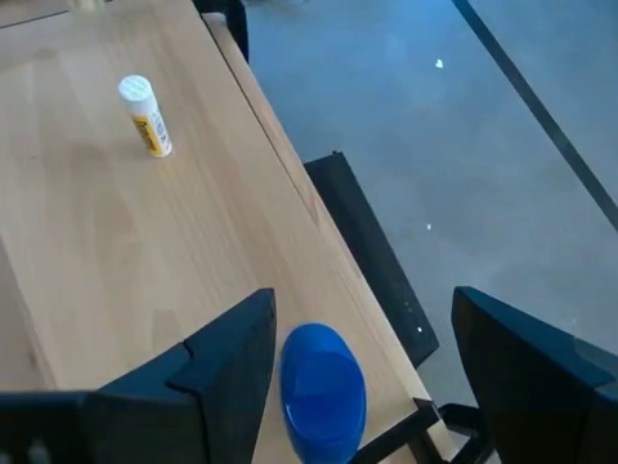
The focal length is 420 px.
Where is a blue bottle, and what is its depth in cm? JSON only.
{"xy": [323, 388], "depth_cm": 19.2}
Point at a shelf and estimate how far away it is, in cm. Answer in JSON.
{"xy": [80, 219], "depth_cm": 28.6}
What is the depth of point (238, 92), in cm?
33.8
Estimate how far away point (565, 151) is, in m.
1.630
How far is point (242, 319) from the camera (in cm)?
8.5
